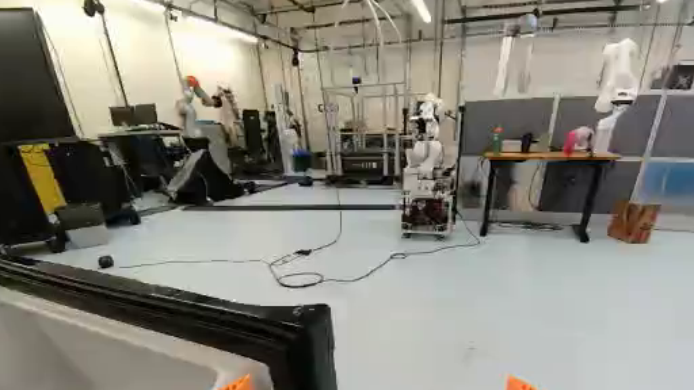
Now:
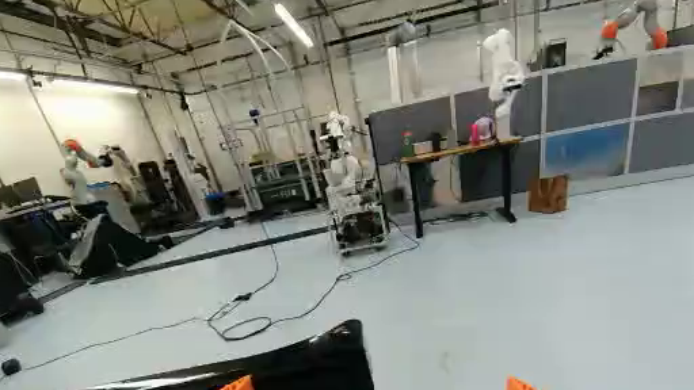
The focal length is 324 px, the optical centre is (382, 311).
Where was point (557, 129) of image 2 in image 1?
[663, 155]
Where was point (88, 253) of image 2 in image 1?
[185, 182]
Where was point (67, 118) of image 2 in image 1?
[192, 55]
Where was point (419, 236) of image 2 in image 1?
[483, 234]
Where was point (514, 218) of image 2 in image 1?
[587, 239]
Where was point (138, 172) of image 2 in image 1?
[241, 118]
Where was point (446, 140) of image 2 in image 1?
[537, 143]
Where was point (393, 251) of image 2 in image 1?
[453, 243]
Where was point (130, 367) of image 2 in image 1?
[199, 287]
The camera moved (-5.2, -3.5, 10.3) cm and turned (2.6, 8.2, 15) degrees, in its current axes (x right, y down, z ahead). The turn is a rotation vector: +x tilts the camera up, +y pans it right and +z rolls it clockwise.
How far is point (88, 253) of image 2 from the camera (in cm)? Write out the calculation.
Match in image 1: (185, 182)
Lens distortion: small
With the camera's turn undone = (185, 182) rotated by (-2.6, -8.2, -15) degrees = (90, 252)
Parallax in x = 90 − 88 = 2 px, too small to triangulate
Estimated depth ≈ 395.8 cm
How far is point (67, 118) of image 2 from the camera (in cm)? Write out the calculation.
Match in image 1: (192, 55)
Lens distortion: too large to triangulate
Estimated depth ≈ 604.2 cm
